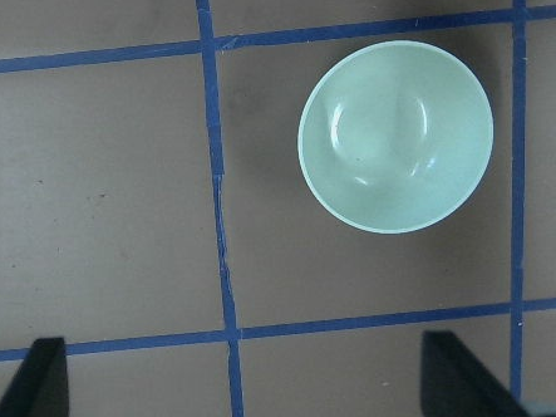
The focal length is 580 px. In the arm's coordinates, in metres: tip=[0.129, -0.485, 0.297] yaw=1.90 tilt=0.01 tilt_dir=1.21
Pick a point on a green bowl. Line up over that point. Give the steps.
Green bowl: pixel (397, 127)
Going straight down, the gripper lands at: (210, 165)
Error right in the picture ≈ 0.145 m
Error up in the picture ≈ 0.026 m
Picture right, in the arm's axes = (cos(yaw), sin(yaw)) = (cos(1.90), sin(1.90)) = (-0.323, 0.946)
Picture up, in the arm's axes = (-sin(yaw), cos(yaw)) = (-0.946, -0.323)
Move = error right × picture right + error up × picture up = 0.145 × (-0.323, 0.946) + 0.026 × (-0.946, -0.323) = (-0.071, 0.129) m
Target = tip + move = (0.129, -0.485) + (-0.071, 0.129) = (0.058, -0.356) m
Distance to move = √((-0.071)² + 0.129²) = 0.147 m
Lined up to begin with (within 0.02 m)? 0.147 ≥ 0.02, so no
